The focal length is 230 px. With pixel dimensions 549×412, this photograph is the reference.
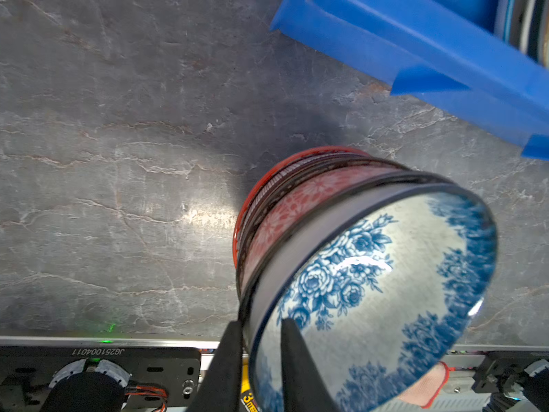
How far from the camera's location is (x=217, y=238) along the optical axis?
20.2 cm

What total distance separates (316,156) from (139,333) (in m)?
0.233

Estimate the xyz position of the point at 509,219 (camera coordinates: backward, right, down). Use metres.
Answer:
(-0.273, 0.254, 0.013)

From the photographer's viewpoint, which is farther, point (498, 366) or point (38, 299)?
point (498, 366)

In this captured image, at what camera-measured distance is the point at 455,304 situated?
0.425ft

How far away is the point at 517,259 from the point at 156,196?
16.01 inches

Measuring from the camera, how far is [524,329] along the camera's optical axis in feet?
1.176

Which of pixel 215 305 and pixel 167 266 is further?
pixel 215 305

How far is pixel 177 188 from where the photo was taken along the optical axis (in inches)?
7.07

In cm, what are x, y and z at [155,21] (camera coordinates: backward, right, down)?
(-14.1, -7.6, -11.0)

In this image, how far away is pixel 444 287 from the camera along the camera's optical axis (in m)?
0.132

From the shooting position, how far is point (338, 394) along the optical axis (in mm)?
125

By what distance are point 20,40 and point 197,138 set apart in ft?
0.377

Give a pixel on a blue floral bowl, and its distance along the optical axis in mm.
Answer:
[369,285], 151 mm

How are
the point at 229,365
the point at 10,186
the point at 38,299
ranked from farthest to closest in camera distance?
the point at 38,299
the point at 10,186
the point at 229,365

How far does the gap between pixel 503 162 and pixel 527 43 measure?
4.65 inches

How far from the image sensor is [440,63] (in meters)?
0.097

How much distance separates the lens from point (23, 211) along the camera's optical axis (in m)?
0.159
